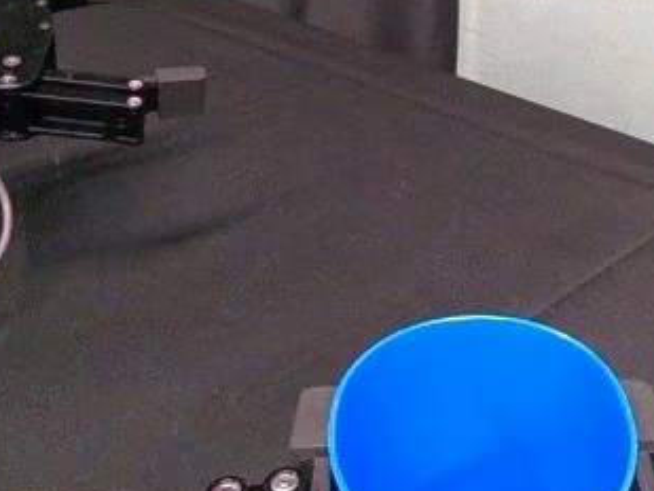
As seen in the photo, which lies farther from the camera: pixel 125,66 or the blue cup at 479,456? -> pixel 125,66
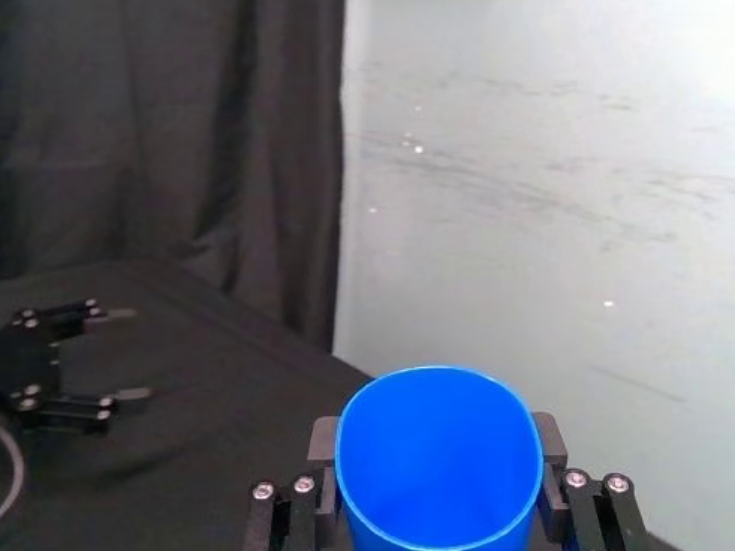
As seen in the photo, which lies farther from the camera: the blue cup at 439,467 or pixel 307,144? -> pixel 307,144
